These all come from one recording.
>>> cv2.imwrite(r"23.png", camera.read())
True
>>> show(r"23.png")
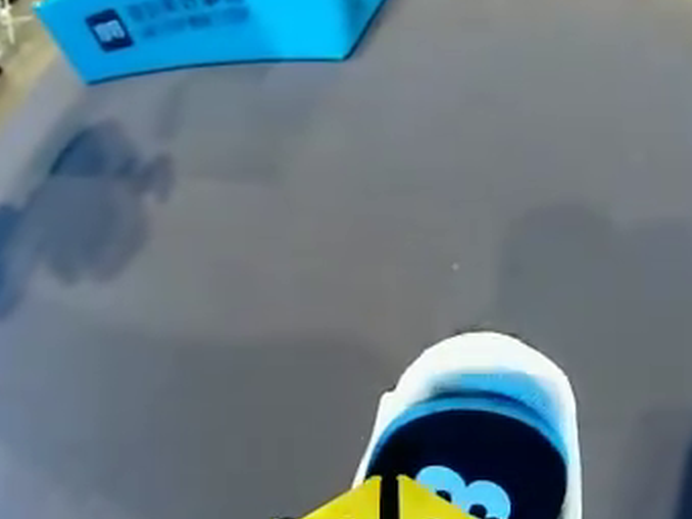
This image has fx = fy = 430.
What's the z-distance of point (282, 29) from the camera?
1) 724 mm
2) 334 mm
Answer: 2)
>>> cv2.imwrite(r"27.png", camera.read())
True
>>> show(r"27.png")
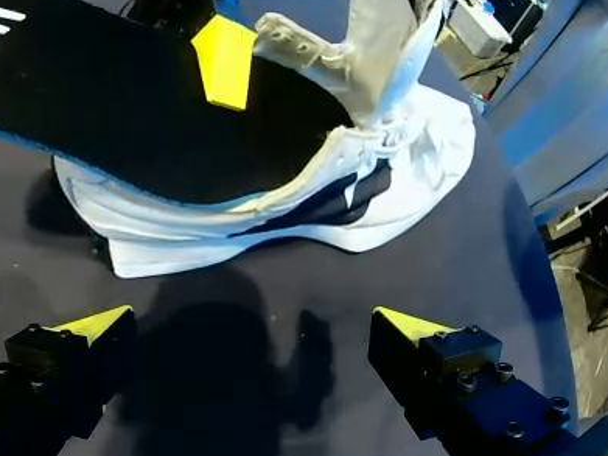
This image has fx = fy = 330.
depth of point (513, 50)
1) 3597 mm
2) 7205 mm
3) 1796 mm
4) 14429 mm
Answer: 3)
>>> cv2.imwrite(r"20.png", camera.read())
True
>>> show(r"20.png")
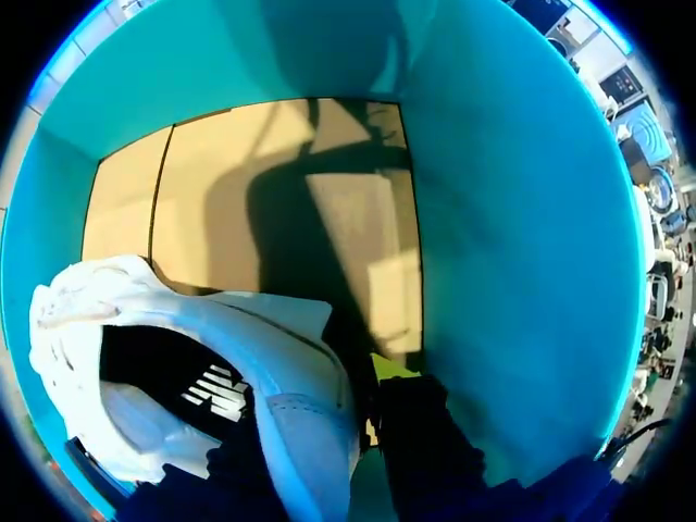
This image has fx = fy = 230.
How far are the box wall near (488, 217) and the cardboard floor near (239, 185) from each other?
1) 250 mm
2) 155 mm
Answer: 2)
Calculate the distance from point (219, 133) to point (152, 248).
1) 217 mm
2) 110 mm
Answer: 2)
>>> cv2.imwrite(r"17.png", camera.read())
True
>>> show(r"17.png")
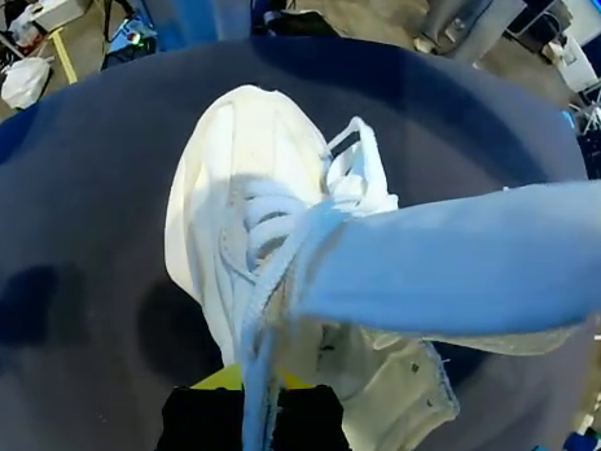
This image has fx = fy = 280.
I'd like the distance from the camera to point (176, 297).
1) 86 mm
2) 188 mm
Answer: 2)
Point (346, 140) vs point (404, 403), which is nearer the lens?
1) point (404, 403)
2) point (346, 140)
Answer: 1)
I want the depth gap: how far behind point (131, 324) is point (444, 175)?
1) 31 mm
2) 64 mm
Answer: 2)
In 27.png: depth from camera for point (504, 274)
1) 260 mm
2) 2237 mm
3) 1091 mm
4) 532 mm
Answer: 1)
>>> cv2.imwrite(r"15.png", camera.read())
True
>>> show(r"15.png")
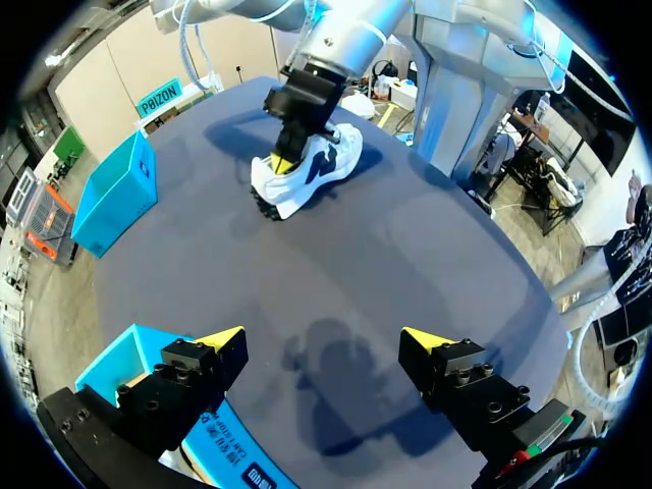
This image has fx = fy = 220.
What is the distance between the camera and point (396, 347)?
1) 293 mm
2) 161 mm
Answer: 1)
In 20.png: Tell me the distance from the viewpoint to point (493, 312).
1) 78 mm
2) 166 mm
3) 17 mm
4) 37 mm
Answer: 1)
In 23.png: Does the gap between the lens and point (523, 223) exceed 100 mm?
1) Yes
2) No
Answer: 1)
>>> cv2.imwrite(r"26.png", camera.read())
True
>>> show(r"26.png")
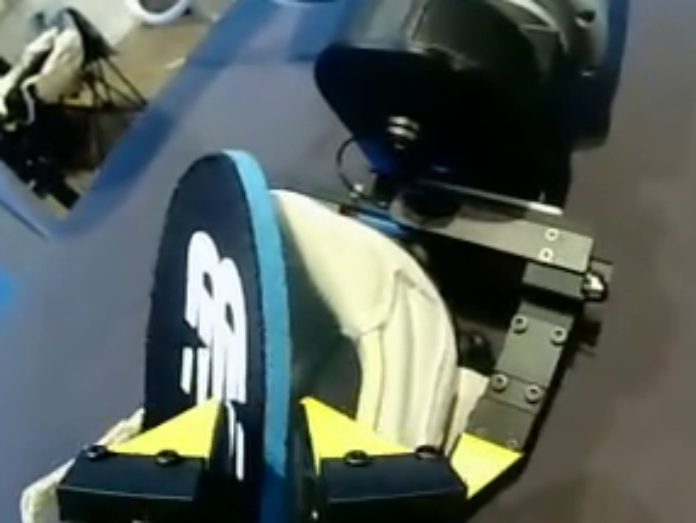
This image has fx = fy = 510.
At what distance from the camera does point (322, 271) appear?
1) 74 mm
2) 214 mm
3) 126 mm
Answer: 3)
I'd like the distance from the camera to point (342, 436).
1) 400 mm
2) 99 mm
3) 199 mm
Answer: 2)
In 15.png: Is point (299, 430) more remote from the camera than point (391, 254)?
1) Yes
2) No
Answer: 2)
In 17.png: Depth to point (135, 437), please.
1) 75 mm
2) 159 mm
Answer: 2)
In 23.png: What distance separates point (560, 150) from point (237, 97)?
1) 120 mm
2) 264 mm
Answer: 2)
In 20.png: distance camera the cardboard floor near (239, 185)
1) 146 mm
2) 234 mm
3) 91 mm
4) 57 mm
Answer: 1)
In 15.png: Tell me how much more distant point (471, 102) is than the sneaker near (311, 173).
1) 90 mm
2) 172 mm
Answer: 1)
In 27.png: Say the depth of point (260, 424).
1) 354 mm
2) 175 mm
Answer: 2)
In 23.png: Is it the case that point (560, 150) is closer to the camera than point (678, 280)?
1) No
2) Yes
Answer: 1)
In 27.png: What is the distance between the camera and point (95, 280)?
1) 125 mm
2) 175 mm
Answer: 2)
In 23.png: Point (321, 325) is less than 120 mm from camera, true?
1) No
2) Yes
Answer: 1)
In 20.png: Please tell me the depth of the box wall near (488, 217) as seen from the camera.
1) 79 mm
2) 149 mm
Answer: 1)
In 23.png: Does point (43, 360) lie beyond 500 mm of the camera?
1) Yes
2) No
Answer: 2)
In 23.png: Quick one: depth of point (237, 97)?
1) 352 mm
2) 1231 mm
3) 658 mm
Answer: 1)
